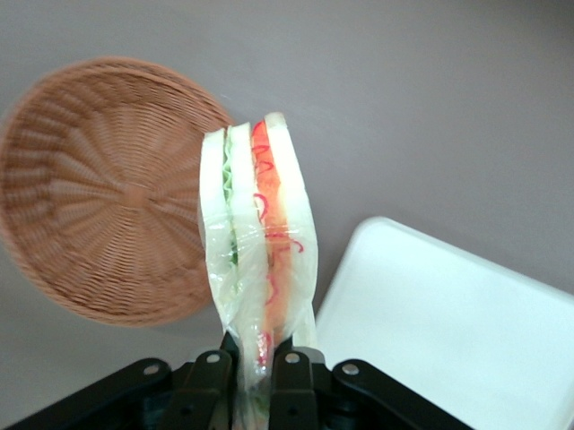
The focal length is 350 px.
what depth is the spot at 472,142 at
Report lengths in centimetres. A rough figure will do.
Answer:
42
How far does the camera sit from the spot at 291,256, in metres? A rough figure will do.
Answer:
0.15
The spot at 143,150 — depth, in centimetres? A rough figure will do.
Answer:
41
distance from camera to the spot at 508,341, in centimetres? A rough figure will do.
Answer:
46
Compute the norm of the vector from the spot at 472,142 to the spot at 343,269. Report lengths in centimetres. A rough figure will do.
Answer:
22
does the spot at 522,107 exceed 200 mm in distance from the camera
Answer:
Yes
